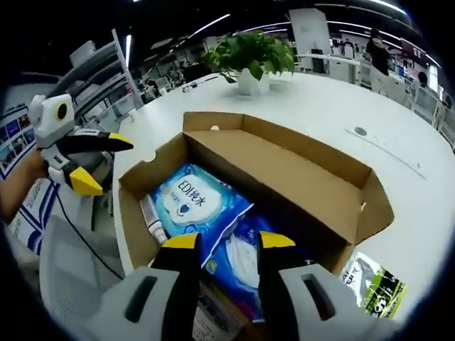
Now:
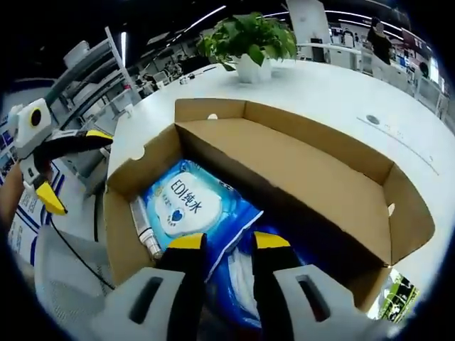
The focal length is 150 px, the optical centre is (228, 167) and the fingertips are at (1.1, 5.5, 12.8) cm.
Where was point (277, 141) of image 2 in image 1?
[270, 150]
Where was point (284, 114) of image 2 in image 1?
[277, 127]
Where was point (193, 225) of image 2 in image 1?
[198, 216]
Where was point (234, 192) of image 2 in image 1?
[232, 189]
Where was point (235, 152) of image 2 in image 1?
[234, 159]
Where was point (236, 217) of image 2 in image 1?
[232, 209]
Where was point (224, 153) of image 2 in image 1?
[225, 159]
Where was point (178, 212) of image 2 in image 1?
[185, 205]
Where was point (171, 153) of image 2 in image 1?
[179, 157]
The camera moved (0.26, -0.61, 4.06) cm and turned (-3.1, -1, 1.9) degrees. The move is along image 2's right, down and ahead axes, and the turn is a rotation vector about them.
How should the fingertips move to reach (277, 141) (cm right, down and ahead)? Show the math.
In image 1: (270, 150)
Lens distortion: small
Without the rotation = (270, 150) rotated by (3.1, 1, -1.9) degrees = (272, 140)
Disparity in x = 272 − 277 = -5 px, too small to triangulate
Estimated depth ≈ 19.2 cm
Right of the camera ≈ 6.6 cm
Down from the camera ≈ -3.6 cm
From the fingertips = (right, down, depth) − fingertips = (6.6, -3.6, 19.2) − (1.1, 5.5, 12.8) = (5.5, -9.1, 6.4) cm
Between the fingers? no
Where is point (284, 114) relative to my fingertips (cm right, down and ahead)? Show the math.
In image 1: (277, 127)
Lens distortion: small
Without the rotation = (277, 127) rotated by (3.1, 1, -1.9) degrees = (279, 116)
Disparity in x = 279 − 284 = -5 px, too small to triangulate
Estimated depth ≈ 22.9 cm
Right of the camera ≈ 9.5 cm
Down from the camera ≈ -9.1 cm
From the fingertips = (right, down, depth) − fingertips = (9.5, -9.1, 22.9) − (1.1, 5.5, 12.8) = (8.4, -14.6, 10.1) cm
Between the fingers? no
